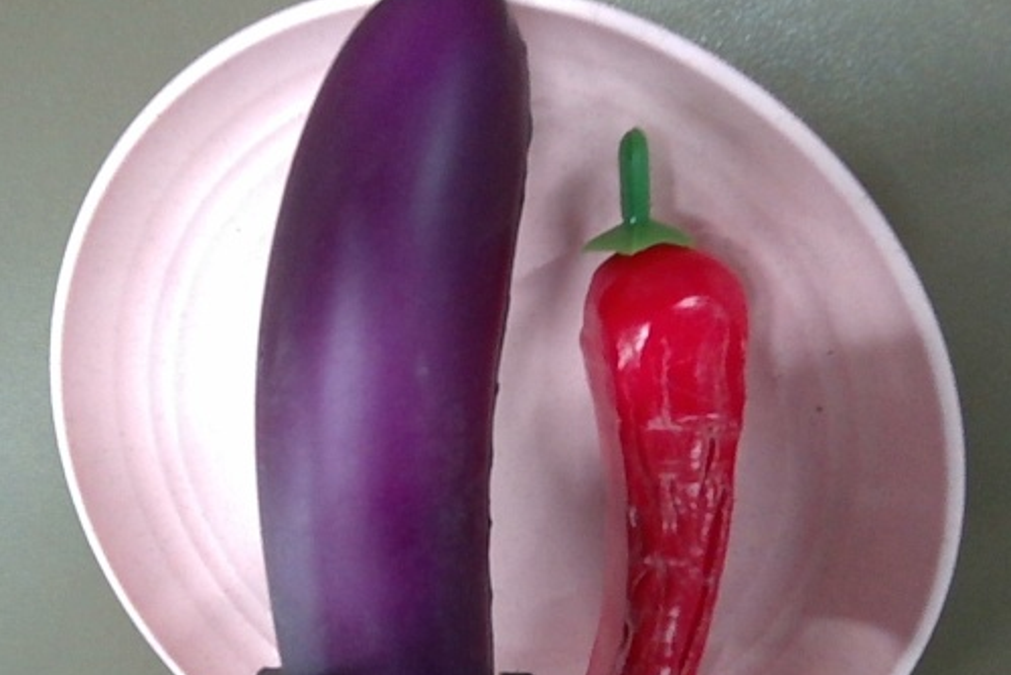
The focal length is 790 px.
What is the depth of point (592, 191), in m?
0.157
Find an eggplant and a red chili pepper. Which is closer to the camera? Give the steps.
Eggplant: pixel (385, 301), depth ≈ 11.0 cm
Red chili pepper: pixel (665, 321), depth ≈ 13.2 cm
Depths: 11.0 < 13.2
Answer: eggplant
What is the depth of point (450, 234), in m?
0.110
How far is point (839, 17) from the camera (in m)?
0.136
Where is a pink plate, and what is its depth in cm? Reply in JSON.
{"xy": [845, 540], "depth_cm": 15.9}
